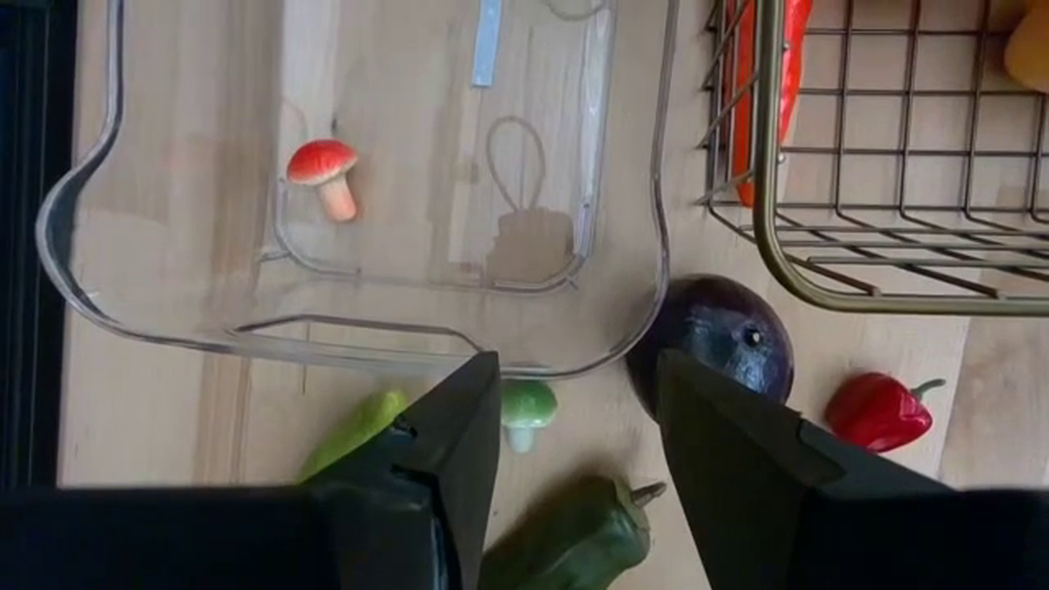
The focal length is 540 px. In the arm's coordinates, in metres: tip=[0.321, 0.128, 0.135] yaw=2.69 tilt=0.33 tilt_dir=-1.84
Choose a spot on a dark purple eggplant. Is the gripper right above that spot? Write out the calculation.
Dark purple eggplant: pixel (720, 335)
Where the gripper would land: (567, 327)
Gap right in the image ≈ 0.055 m
Gap up in the image ≈ 0.002 m
Image right, in the arm's axes = (cos(yaw), sin(yaw)) = (cos(2.69), sin(2.69)) = (-0.900, 0.436)
Image up, in the arm's axes = (-sin(yaw), cos(yaw)) = (-0.436, -0.900)
Move = gap right × image right + gap up × image up = 0.055 × (-0.900, 0.436) + 0.002 × (-0.436, -0.900) = (-0.050, 0.022) m
Goal = tip + move = (0.321, 0.128) + (-0.050, 0.022) = (0.271, 0.150) m
Length of the move = √((-0.050)² + 0.022²) = 0.055 m
Lined up (within 0.02 m)? 0.055 ≥ 0.02, so no
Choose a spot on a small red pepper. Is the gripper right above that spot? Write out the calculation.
Small red pepper: pixel (880, 408)
Where the gripper would land: (567, 327)
Gap right in the image ≈ 0.133 m
Gap up in the image ≈ -0.032 m
Image right, in the arm's axes = (cos(yaw), sin(yaw)) = (cos(2.69), sin(2.69)) = (-0.900, 0.436)
Image up, in the arm's axes = (-sin(yaw), cos(yaw)) = (-0.436, -0.900)
Move = gap right × image right + gap up × image up = 0.133 × (-0.900, 0.436) + (-0.032) × (-0.436, -0.900) = (-0.106, 0.087) m
Goal = tip + move = (0.321, 0.128) + (-0.106, 0.087) = (0.215, 0.215) m
Length of the move = √((-0.106)² + 0.087²) = 0.137 m
Lined up (within 0.02 m)? 0.137 ≥ 0.02, so no
